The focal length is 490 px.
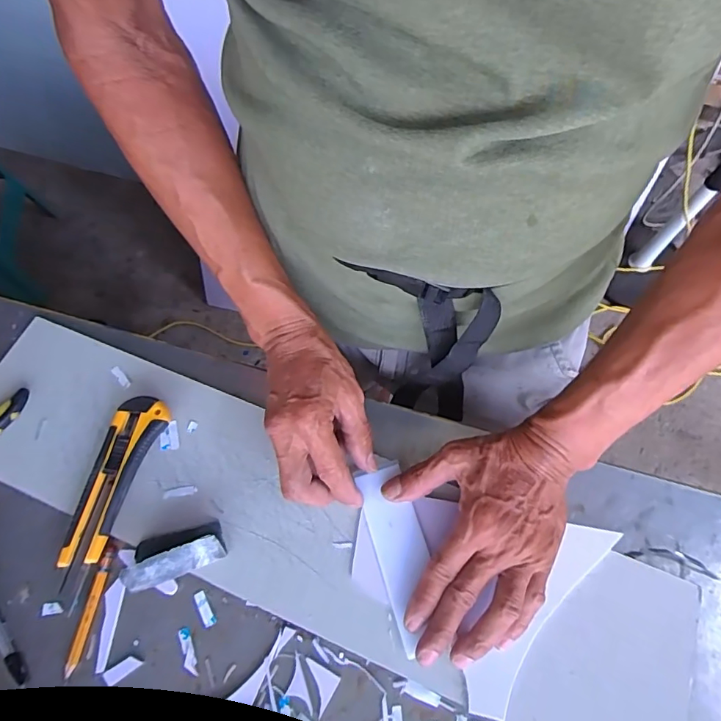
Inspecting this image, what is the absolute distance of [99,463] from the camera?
39.1cm

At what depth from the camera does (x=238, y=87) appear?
0.984ft

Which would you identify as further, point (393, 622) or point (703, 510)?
point (703, 510)

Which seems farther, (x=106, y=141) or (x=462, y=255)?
(x=106, y=141)

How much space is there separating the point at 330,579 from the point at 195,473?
13.8 centimetres

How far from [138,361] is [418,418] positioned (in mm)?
323

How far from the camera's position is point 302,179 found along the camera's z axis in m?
0.28

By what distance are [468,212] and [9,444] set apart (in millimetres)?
411

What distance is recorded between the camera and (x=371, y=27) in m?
0.23

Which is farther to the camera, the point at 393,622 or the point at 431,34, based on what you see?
the point at 393,622

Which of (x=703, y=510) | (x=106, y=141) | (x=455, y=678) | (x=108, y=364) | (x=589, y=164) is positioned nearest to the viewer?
(x=589, y=164)

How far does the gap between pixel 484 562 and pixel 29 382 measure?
0.41m

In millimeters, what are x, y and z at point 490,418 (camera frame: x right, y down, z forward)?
(129, 57, 488)

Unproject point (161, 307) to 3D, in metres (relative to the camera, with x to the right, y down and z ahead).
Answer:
(-0.546, -0.146, 1.342)

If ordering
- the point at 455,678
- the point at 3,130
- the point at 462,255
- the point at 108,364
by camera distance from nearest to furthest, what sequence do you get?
1. the point at 462,255
2. the point at 455,678
3. the point at 108,364
4. the point at 3,130

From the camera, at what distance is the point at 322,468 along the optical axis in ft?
1.16

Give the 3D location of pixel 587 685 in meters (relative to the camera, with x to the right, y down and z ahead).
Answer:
(0.159, 0.228, 0.344)

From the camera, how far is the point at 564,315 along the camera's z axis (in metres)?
0.42

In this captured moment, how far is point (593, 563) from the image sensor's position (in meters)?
0.37

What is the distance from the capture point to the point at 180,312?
4.356 ft

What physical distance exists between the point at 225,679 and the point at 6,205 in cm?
140.3

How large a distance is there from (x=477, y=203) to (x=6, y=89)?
5.410ft

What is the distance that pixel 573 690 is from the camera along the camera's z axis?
343mm
